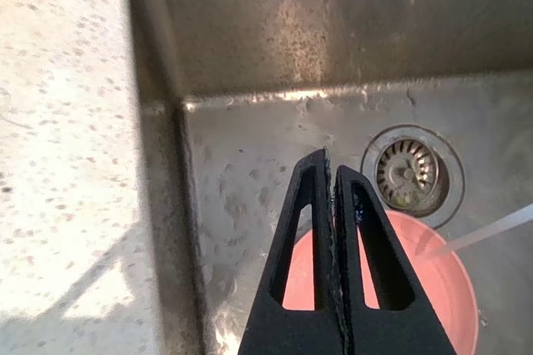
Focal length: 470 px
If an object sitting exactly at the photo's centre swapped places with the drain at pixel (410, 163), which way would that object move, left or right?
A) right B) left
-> A) right
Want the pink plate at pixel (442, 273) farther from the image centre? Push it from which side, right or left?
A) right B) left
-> B) left
